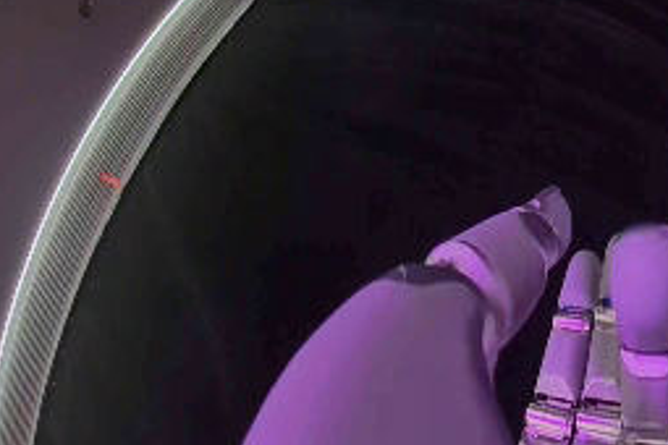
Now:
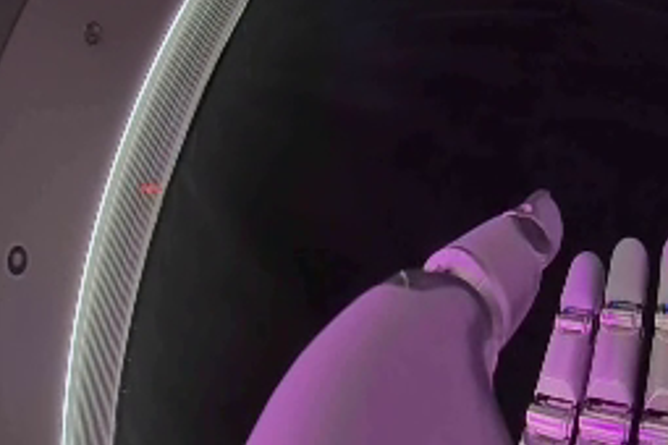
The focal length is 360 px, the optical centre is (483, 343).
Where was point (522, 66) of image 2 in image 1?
[484, 138]
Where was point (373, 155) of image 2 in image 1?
[335, 197]
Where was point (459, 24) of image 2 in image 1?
[431, 88]
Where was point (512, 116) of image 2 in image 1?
[469, 183]
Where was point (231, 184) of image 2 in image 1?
[194, 195]
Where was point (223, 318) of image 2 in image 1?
[169, 327]
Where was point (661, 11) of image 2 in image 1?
[616, 106]
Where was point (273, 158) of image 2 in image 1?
[238, 179]
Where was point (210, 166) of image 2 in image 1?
[175, 172]
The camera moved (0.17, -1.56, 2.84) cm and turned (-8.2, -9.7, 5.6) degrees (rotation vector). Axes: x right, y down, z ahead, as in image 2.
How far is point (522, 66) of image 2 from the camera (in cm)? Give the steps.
Same point in image 1: (484, 138)
Lens distortion: too large to triangulate
Depth by eye ≈ 60.7 cm
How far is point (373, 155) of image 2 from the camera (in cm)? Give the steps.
Same point in image 1: (335, 197)
Lens distortion: too large to triangulate
Depth by eye ≈ 65.7 cm
